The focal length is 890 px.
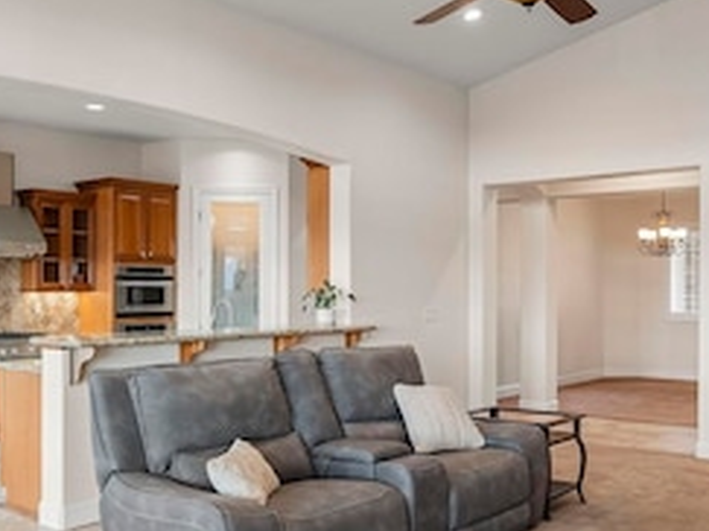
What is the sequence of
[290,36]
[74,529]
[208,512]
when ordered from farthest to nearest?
[290,36] > [74,529] > [208,512]

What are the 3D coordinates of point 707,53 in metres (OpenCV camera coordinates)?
(2.74, -1.64, 7.03)

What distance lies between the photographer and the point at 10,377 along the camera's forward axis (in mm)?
5338

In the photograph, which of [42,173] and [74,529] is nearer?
[74,529]

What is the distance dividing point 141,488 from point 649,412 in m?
7.08

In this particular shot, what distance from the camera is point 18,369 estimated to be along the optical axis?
528 cm

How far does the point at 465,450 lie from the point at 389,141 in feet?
11.5

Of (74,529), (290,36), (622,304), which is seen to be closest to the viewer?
(74,529)

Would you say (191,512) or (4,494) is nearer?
(191,512)

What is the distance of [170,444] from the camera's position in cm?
384

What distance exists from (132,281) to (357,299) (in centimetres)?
268

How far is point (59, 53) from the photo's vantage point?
16.3 feet

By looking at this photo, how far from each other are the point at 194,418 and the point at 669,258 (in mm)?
10024

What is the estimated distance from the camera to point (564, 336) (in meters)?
12.0

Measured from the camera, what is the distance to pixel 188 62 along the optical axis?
5.78 metres

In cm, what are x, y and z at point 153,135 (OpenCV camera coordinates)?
(-206, -132, 904)

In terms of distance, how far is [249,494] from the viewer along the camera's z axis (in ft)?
11.7

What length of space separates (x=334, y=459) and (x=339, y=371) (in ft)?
2.35

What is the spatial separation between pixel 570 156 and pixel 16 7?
476 cm

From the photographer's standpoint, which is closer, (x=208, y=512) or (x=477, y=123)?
(x=208, y=512)

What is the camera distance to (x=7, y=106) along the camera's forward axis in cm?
751

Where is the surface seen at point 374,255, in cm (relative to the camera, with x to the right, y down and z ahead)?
(16, -8, 739)

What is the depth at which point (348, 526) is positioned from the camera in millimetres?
3613
